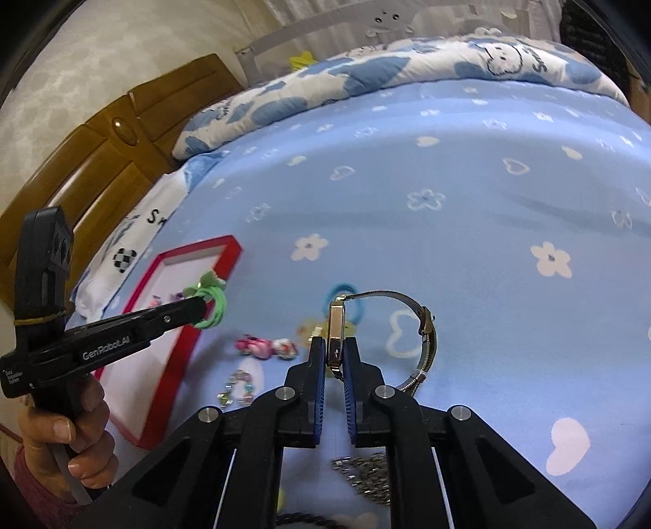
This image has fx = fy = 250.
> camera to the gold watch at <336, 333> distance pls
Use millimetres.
117 millimetres
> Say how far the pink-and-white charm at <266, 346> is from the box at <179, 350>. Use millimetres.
110 millimetres
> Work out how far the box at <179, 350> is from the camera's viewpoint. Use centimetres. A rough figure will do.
22 centimetres
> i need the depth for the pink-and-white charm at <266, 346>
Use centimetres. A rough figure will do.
19 centimetres
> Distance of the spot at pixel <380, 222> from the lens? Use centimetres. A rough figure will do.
25 centimetres
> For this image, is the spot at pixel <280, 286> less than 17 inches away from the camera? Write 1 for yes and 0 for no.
1
